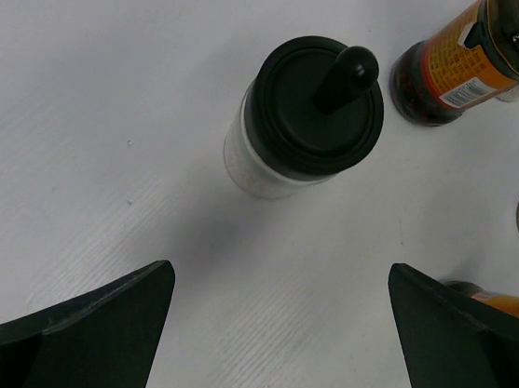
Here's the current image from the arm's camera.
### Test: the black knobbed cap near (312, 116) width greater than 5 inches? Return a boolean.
false

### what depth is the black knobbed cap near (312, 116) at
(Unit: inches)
I'd say 5.9 inches.

